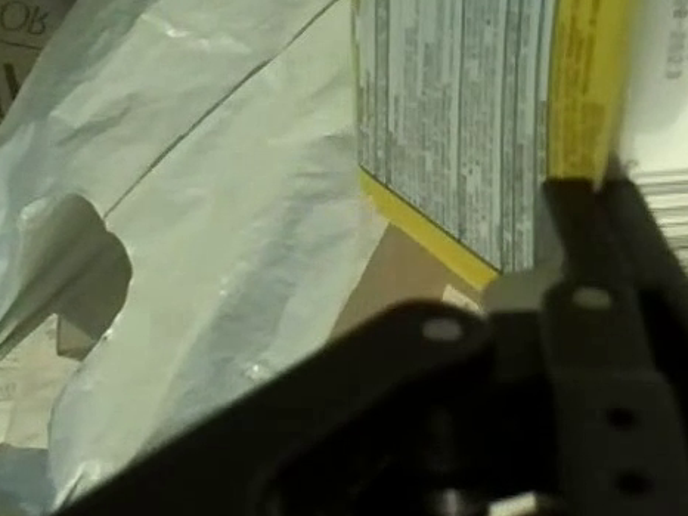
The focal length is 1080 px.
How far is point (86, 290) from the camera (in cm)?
33.2
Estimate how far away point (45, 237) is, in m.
0.31
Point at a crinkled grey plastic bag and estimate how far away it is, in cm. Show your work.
Position in the image: (169, 169)
Opposite edges: (42, 59), (372, 246)
Size in the image = √((372 - 42)² + (246 - 59)²) = 379 px
Physical size ≈ 12.0 cm
Depth = focal length × physical size / size in the image = 1080 × 12.0 / 379 = 34.2 cm
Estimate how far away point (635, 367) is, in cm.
10.9
